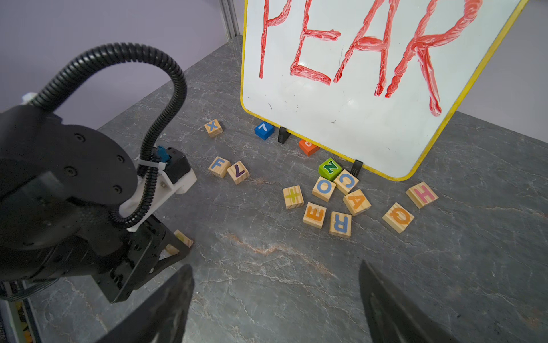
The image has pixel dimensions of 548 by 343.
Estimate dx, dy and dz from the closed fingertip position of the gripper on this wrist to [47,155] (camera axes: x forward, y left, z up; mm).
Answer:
(8, 123, 56)

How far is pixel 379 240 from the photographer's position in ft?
0.94

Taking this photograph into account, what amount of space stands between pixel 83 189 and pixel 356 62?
32.3 centimetres

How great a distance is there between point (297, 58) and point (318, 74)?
4.6 centimetres

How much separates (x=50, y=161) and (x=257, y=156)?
0.972 ft

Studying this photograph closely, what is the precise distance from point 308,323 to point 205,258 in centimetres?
16.6

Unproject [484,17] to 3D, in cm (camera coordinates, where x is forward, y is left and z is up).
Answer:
(20.0, -22.0, 14.6)

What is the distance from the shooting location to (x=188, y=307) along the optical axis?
94 millimetres

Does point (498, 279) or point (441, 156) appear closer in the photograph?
point (498, 279)

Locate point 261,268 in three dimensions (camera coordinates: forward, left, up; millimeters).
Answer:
(279, 20, -137)

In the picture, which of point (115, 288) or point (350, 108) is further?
point (350, 108)

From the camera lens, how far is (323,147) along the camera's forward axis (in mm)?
356

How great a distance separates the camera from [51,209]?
0.10 m

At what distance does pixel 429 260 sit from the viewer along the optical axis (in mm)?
267

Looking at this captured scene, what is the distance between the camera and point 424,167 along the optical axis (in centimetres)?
34.2

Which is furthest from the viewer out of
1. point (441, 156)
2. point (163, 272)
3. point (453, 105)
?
point (441, 156)

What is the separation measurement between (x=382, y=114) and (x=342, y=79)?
0.08m

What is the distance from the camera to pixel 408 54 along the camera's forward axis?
0.24 metres

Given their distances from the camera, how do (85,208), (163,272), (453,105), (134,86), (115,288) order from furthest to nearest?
(134,86) > (163,272) > (453,105) > (115,288) > (85,208)

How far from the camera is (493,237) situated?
274mm

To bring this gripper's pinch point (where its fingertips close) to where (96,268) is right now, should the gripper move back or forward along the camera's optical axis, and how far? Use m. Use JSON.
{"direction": "forward", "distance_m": 0.078}

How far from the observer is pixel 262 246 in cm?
29.5

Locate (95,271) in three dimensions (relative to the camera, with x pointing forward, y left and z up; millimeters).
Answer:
(175, 164, -89)

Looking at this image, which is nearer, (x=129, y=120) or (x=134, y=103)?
(x=129, y=120)

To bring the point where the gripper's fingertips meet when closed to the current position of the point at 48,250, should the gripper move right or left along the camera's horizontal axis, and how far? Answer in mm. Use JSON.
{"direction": "left", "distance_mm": 155}

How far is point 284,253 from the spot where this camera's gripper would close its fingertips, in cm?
20.4

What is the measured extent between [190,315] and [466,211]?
0.43 m
